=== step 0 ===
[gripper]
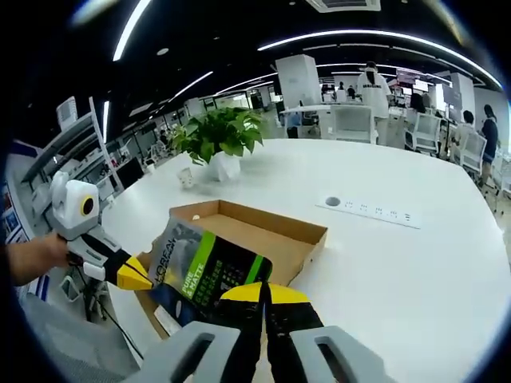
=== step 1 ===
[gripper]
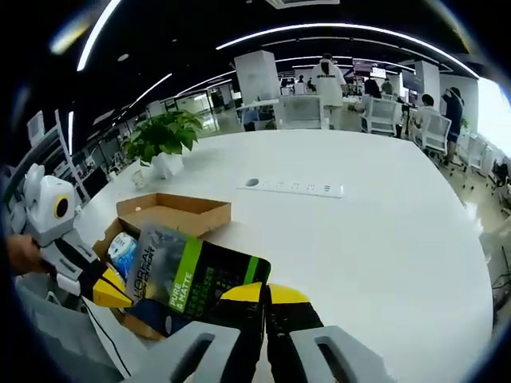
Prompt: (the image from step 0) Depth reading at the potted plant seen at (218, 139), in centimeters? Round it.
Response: 56 cm.

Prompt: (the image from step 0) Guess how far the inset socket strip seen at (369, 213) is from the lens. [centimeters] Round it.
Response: 36 cm.

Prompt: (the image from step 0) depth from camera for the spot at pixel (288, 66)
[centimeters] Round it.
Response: 377 cm.

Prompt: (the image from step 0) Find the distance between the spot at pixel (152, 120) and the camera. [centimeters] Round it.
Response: 505 cm.

